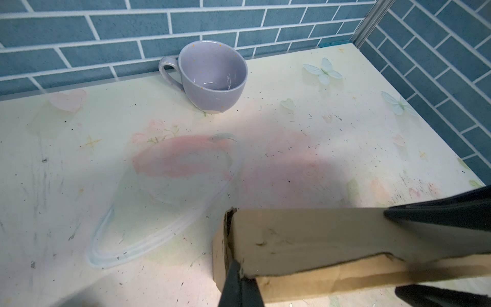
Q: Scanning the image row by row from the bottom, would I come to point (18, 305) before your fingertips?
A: yes
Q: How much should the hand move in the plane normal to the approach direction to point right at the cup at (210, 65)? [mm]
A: left: 52; up: 104
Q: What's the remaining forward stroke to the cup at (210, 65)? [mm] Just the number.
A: 333
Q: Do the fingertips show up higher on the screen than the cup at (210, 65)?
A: no
